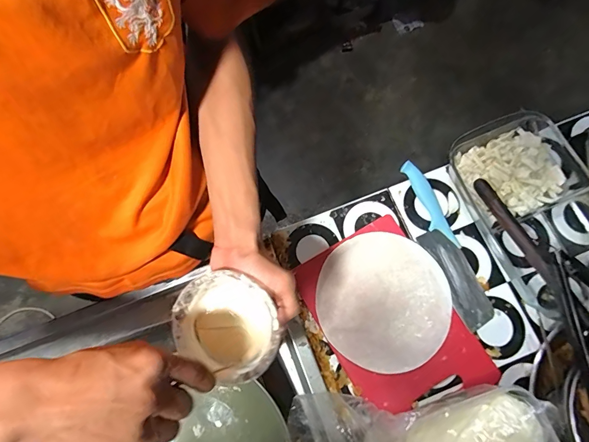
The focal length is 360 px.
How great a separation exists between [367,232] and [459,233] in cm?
14.1

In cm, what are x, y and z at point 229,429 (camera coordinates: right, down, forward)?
(-8.2, 26.4, 46.1)

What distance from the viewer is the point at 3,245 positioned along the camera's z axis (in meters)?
0.324

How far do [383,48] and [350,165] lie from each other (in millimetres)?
550

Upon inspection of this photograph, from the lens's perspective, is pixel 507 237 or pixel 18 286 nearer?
pixel 507 237

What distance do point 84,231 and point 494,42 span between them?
174.5cm

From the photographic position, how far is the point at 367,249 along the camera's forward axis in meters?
0.549

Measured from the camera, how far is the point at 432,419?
0.426 m

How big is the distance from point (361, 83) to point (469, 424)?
1.386 metres

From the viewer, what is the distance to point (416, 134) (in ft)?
4.776

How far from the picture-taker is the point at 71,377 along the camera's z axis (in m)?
0.248

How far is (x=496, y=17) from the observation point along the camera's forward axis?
1.497 meters

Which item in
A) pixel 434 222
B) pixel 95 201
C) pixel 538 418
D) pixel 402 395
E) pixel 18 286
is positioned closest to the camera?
pixel 95 201

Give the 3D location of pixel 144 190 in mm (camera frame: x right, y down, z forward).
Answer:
(-161, -33, 390)

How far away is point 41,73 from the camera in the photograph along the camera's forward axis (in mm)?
231

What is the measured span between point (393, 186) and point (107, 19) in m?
0.451

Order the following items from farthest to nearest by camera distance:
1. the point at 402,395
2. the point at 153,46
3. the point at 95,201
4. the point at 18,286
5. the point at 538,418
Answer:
1. the point at 18,286
2. the point at 402,395
3. the point at 538,418
4. the point at 95,201
5. the point at 153,46

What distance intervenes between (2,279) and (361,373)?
4.957ft

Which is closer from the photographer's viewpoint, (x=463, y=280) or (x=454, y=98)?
(x=463, y=280)

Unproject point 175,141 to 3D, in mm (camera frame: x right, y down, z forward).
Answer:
(-123, -83, 377)

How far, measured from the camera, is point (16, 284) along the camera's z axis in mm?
1393

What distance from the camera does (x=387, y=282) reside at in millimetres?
537
